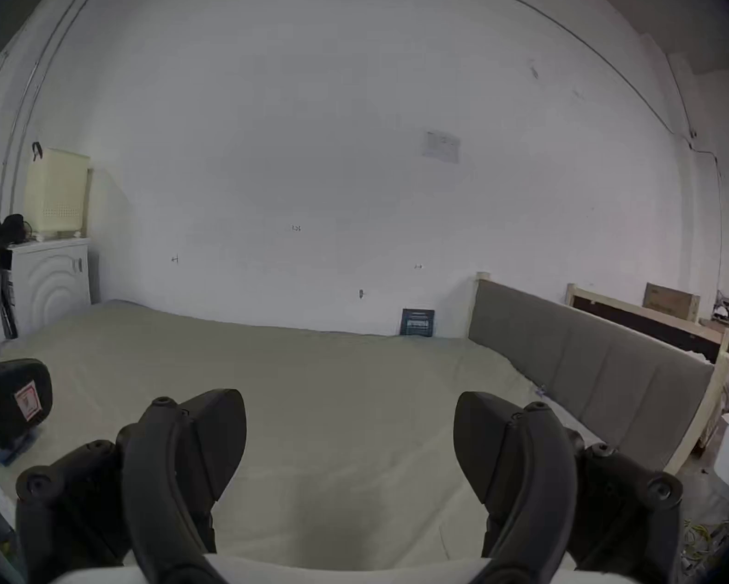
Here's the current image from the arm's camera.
Query: I need to know: is pixel (128,201) over 20 in from the camera? Write 1 for yes and 0 for no.
Result: 1
Query: I need to know: is pixel (503,103) over 30 in from the camera? Write 1 for yes and 0 for no.
Result: 1
Query: I need to know: is pixel (463,198) over 20 in from the camera? Write 1 for yes and 0 for no.
Result: 1
Query: I need to know: is pixel (213,423) over 2 in from the camera? Write 1 for yes and 0 for no.
Result: 1
